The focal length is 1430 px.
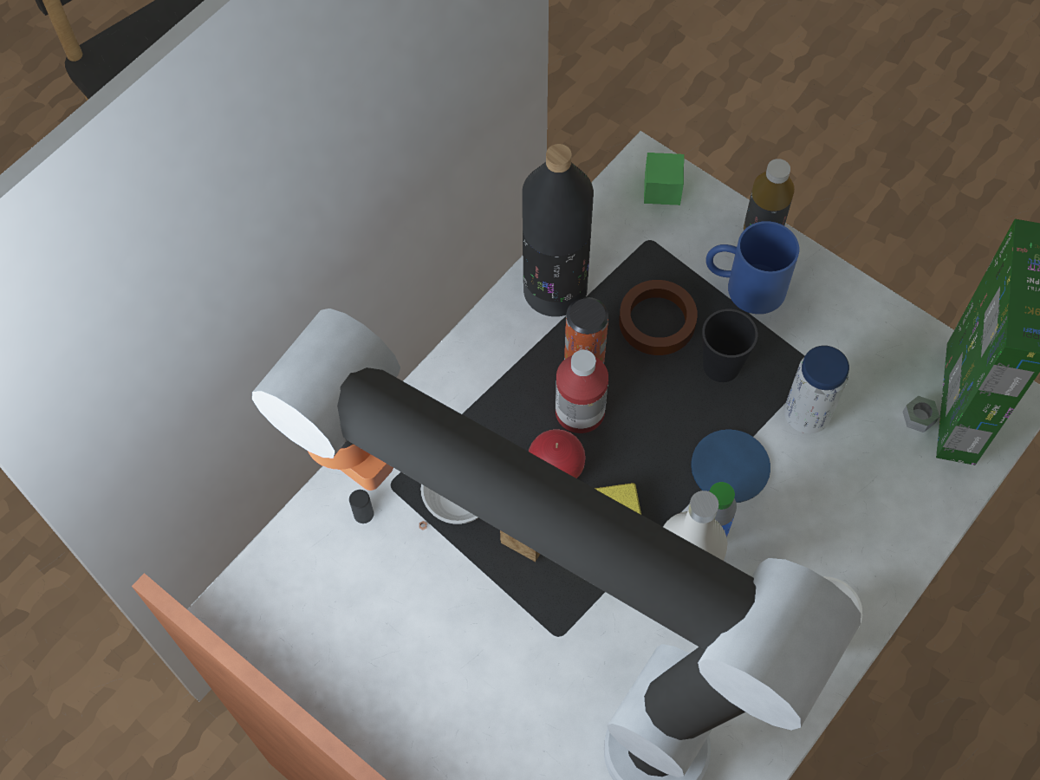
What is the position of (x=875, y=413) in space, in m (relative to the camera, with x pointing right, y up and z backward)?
(0.466, -0.031, -1.874)

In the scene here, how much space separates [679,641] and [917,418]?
0.433 meters

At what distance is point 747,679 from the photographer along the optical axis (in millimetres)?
1110

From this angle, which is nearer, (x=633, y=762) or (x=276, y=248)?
(x=633, y=762)

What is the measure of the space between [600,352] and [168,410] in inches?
21.88

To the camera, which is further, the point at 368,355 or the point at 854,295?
the point at 854,295

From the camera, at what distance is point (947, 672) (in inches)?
99.83

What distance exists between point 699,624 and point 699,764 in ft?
1.814

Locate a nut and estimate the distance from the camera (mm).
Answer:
(922, 406), 1867 mm

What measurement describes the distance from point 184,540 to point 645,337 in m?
0.739

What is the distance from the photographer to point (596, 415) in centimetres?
183.2

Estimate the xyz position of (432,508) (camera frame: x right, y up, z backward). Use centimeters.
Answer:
(-11.0, -14.9, -179.9)

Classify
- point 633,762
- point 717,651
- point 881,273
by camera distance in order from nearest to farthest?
1. point 717,651
2. point 633,762
3. point 881,273

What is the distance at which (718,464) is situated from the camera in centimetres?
183.9

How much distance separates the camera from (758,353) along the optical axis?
1915 millimetres

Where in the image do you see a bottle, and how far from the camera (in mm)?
[770,195], 1893 mm

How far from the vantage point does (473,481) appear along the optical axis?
121.7cm

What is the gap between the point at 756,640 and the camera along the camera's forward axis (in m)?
1.112

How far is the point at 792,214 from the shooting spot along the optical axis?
2.969 metres
